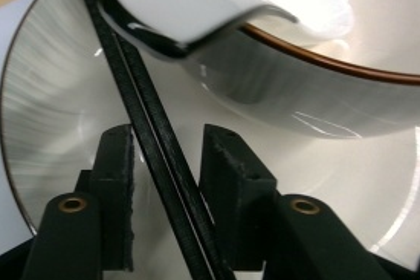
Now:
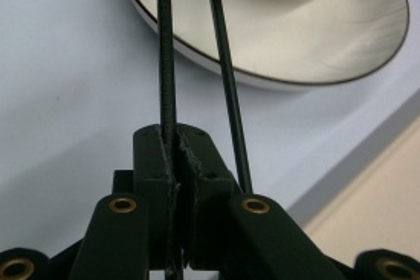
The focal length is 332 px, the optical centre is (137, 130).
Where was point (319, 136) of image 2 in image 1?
out of view
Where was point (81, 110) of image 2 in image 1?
out of view
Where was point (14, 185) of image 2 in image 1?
out of view
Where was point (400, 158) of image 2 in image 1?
out of view
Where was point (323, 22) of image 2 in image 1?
[374, 149]
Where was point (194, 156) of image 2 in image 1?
on the gripper
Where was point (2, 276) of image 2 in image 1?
on the gripper
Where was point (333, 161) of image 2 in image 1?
out of view
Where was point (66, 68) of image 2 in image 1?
out of view
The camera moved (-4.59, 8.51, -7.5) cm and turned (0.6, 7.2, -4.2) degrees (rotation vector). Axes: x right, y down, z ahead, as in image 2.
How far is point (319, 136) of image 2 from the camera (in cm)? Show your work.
In image 1: out of view, so can't triangulate
Estimated depth ~ 18.4 cm
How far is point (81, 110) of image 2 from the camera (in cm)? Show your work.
In image 1: out of view, so can't triangulate
Estimated depth ~ 17.0 cm
